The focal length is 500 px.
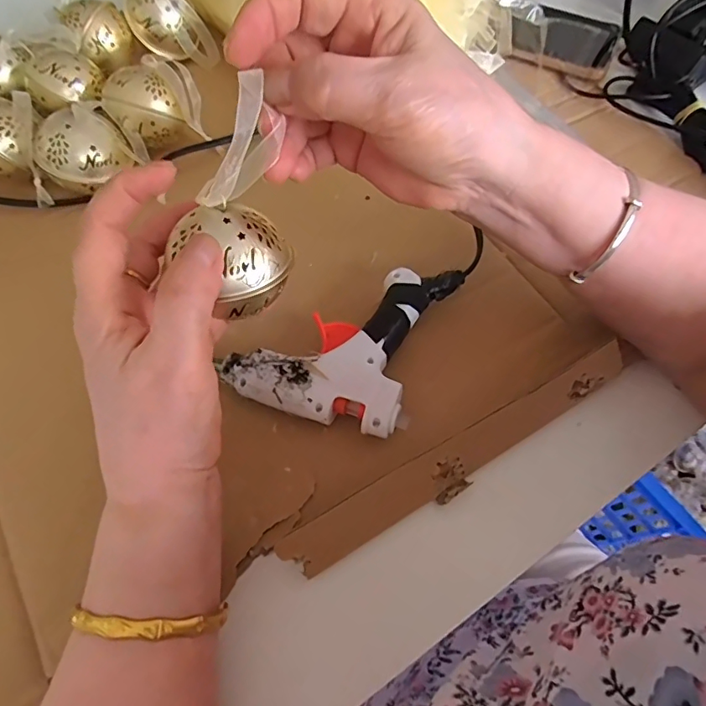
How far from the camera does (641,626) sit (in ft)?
0.66

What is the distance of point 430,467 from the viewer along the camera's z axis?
267 millimetres

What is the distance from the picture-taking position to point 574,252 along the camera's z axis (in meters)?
0.25

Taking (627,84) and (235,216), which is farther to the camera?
(627,84)

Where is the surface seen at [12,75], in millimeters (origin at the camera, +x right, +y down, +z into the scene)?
(-249, -203, 369)

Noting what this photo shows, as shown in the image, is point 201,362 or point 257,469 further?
point 257,469

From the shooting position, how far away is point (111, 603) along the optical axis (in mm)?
191

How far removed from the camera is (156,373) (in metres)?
0.19

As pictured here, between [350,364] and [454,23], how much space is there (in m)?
0.29

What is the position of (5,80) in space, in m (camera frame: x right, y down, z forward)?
(-0.253, -0.199, 0.367)

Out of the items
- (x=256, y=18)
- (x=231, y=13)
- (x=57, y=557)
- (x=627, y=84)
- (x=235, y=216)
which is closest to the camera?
(x=256, y=18)

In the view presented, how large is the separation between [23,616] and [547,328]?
1.093 feet

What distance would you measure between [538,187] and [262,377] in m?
0.17

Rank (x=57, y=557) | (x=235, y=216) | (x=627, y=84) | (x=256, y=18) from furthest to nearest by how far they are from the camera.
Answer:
(x=627, y=84), (x=57, y=557), (x=235, y=216), (x=256, y=18)

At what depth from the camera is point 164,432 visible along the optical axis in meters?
0.19

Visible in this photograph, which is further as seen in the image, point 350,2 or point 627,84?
point 627,84

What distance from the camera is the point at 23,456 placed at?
291 mm

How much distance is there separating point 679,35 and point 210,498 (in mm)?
508

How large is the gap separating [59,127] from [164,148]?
0.233 feet

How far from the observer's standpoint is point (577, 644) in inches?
8.72

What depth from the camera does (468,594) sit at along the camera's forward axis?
0.896 ft

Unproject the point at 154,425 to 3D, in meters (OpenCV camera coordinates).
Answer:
(-0.075, 0.027, 0.190)

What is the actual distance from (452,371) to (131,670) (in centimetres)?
21.6
